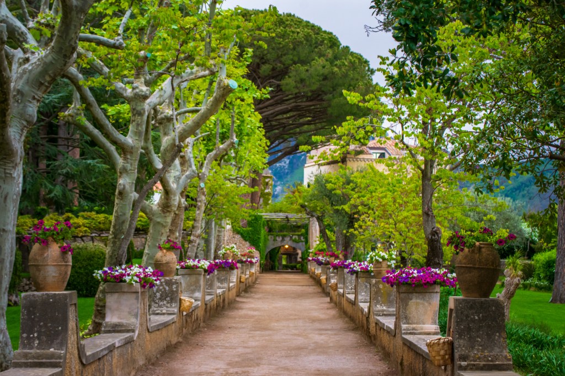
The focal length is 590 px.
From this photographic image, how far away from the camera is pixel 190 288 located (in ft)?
42.2

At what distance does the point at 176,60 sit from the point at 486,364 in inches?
305

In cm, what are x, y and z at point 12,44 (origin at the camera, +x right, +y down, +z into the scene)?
(-838, -447, 1833)

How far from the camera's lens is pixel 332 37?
30.2 m

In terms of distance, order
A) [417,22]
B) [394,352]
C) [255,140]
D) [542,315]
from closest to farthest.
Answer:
1. [417,22]
2. [394,352]
3. [542,315]
4. [255,140]

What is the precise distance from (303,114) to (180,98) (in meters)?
16.9

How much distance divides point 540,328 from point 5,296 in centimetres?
917

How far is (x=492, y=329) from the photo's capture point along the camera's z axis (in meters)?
5.35

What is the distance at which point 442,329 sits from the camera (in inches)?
399

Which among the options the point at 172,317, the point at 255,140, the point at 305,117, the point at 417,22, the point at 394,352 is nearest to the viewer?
the point at 417,22

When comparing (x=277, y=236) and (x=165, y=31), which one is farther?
(x=277, y=236)

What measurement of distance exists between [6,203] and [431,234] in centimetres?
937

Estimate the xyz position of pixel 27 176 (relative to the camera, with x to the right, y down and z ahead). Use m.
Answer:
(-8.99, -0.42, 20.81)

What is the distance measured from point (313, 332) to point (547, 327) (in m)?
4.68

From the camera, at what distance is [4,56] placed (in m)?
6.43

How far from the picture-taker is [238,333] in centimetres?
1245

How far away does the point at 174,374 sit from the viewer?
8008 mm

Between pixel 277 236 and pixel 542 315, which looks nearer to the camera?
pixel 542 315

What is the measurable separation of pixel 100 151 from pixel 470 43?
15.1 metres

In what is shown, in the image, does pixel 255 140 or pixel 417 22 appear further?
pixel 255 140

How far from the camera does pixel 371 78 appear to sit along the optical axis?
29.1m

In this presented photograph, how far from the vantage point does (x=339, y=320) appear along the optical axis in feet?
48.1

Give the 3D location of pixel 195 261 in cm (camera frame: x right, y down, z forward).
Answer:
(-196, 165, 1330)
